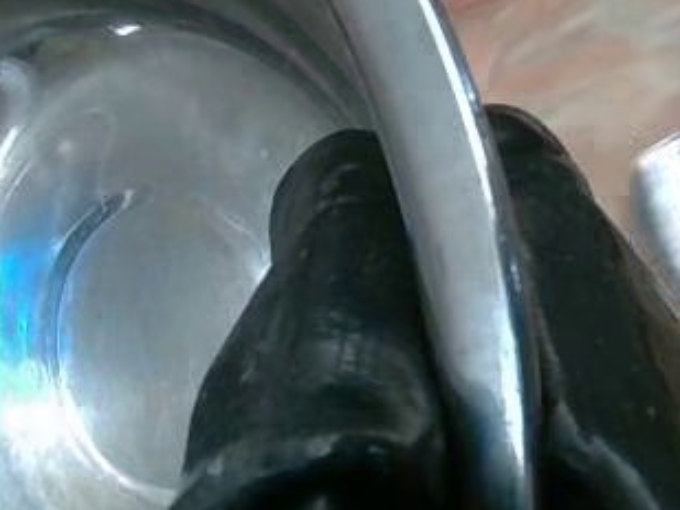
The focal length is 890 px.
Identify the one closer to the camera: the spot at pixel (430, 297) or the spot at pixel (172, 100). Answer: spot at pixel (430, 297)
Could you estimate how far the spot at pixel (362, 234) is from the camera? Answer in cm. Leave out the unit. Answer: 6.2
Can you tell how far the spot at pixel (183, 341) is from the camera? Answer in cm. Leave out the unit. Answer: 12.6
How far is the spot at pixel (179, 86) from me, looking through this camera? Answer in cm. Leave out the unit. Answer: 12.3
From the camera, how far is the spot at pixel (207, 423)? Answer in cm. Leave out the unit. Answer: 6.2
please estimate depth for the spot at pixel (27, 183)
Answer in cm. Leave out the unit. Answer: 14.1
